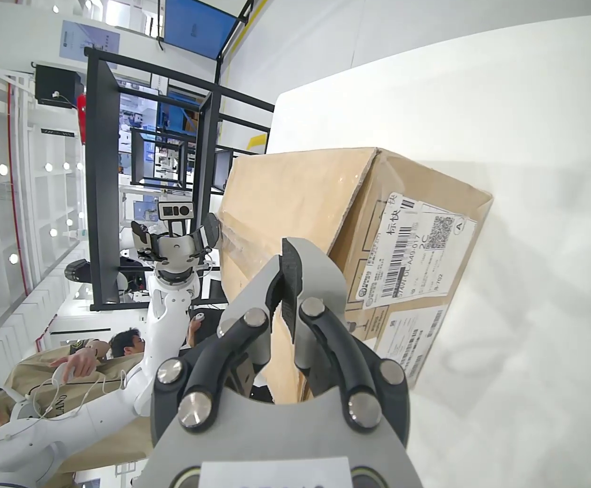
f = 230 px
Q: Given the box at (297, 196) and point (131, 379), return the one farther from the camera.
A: point (131, 379)
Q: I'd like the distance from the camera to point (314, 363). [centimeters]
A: 8.6 cm
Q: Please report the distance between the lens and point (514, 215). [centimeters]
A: 19.5 cm
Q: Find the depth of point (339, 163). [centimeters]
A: 14.8 cm
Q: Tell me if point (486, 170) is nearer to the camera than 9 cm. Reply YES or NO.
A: NO
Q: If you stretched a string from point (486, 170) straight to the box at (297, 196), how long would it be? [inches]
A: 7.3 in
